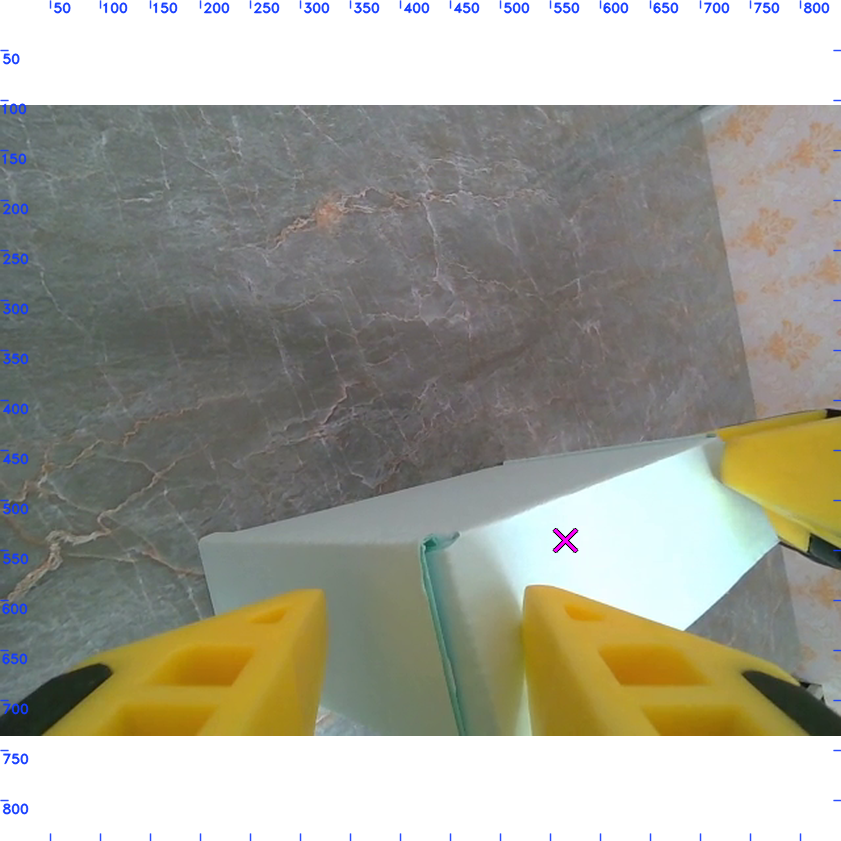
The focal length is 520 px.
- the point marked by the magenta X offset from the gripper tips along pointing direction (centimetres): 1.8
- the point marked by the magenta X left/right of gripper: right
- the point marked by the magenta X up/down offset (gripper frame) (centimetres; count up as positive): 0.2
